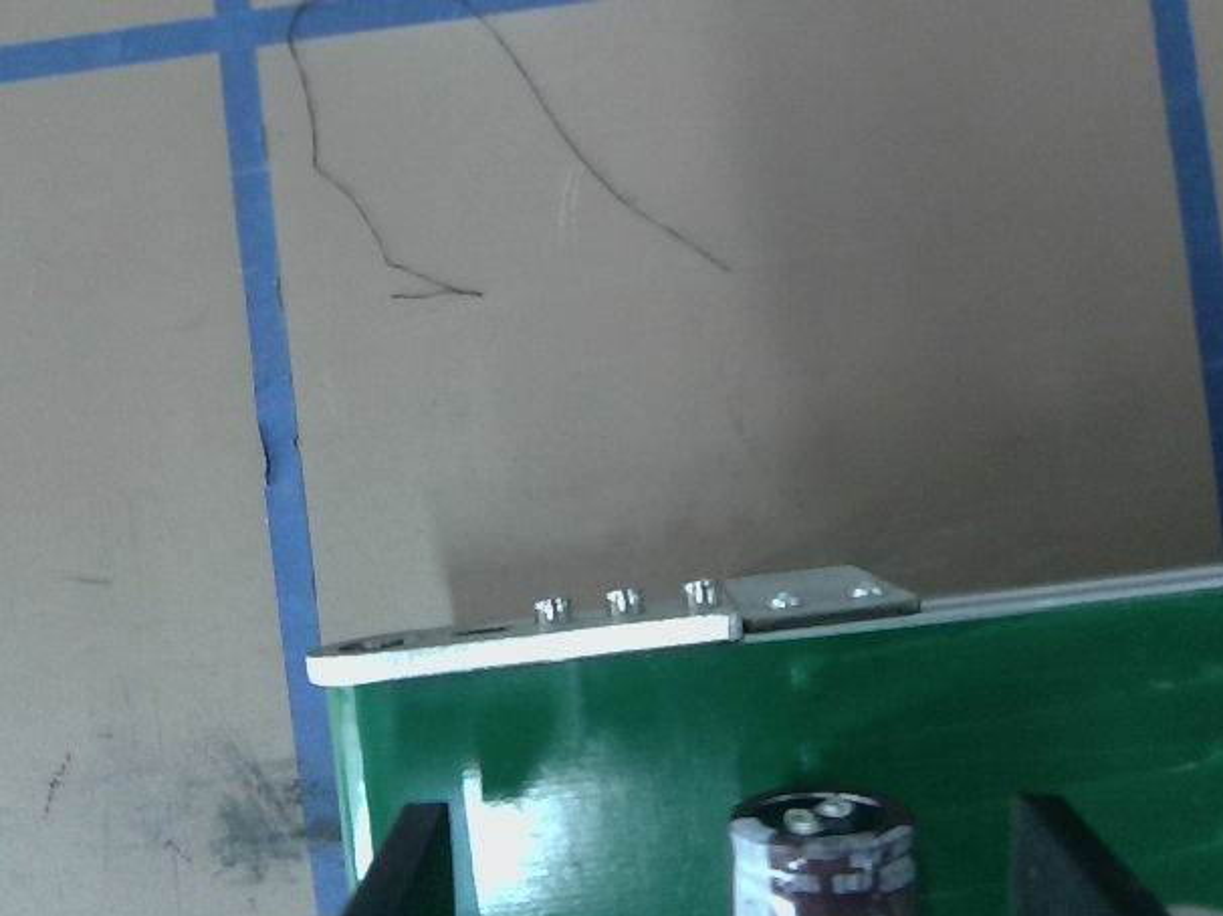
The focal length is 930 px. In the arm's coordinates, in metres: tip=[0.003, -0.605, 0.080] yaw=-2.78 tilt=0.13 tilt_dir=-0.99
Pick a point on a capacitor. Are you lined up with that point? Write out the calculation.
Capacitor: at (826, 882)
Where the gripper would land: (720, 800)
Gap right in the image ≈ 0.018 m
Gap up in the image ≈ -0.011 m
Image right, in the arm's axes = (cos(yaw), sin(yaw)) = (cos(-2.78), sin(-2.78)) = (-0.935, -0.354)
Image up, in the arm's axes = (-sin(yaw), cos(yaw)) = (0.354, -0.935)
Move = gap right * image right + gap up * image up = 0.018 * (-0.935, -0.354) + (-0.011) * (0.354, -0.935) = (-0.021, 0.004) m
New position = tip + move = (0.003, -0.605) + (-0.021, 0.004) = (-0.018, -0.601) m
Length of the move = sqrt((-0.021)^2 + 0.004^2) = 0.021 m
Lined up (within 0.02 m)? 0.021 >= 0.02, so no
